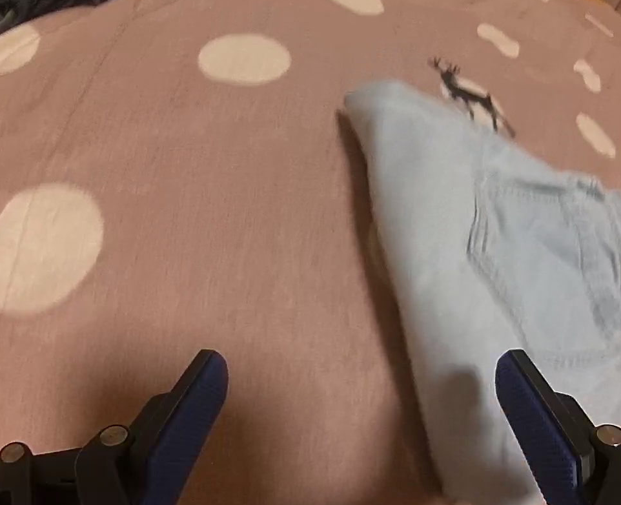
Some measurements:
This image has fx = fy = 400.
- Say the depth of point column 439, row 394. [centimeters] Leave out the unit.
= 14.2
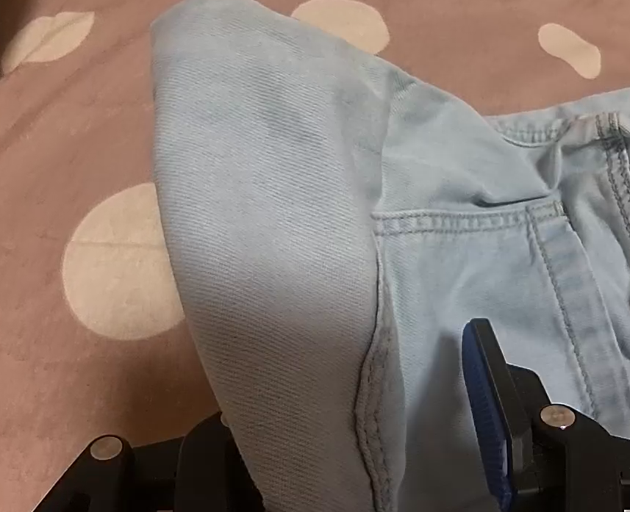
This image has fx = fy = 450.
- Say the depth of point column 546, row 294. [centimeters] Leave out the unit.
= 13.2
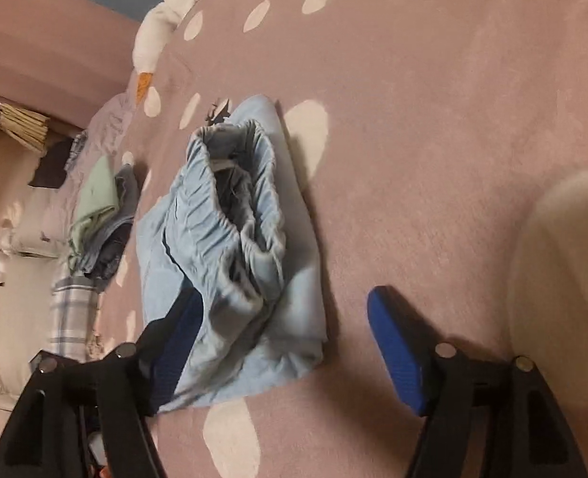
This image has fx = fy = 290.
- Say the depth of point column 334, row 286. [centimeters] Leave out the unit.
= 13.1
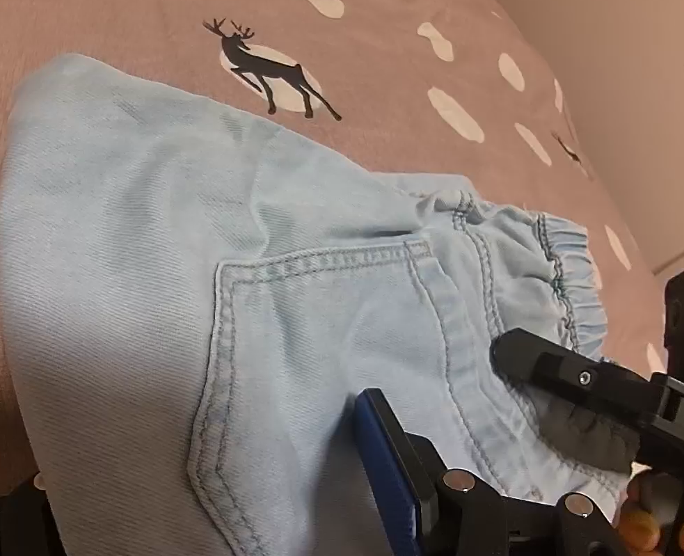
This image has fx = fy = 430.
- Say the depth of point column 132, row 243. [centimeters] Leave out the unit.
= 9.0
